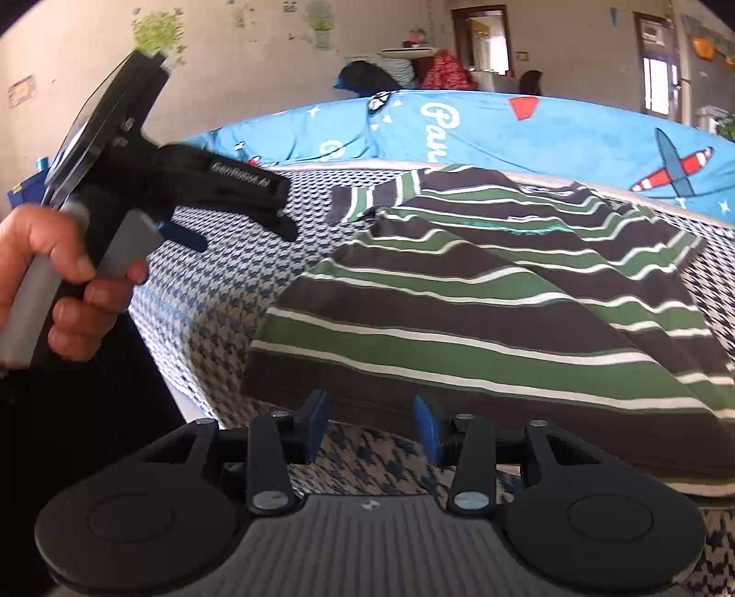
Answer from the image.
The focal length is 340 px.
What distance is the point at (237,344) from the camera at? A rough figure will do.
about 30 cm
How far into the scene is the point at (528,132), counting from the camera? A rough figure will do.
about 52 cm
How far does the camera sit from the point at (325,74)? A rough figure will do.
about 202 cm
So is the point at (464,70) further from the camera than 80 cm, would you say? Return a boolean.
true
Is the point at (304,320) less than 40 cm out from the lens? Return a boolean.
true
